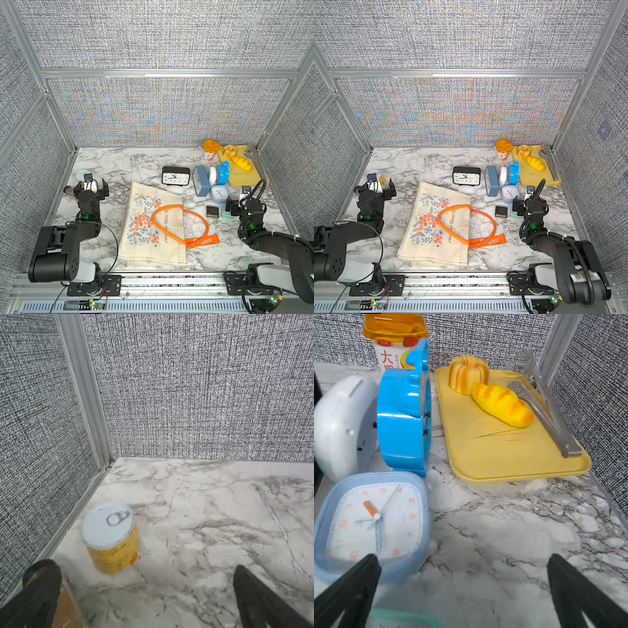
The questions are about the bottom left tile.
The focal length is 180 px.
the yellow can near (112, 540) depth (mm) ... 219
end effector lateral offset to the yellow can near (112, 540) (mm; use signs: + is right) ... -39
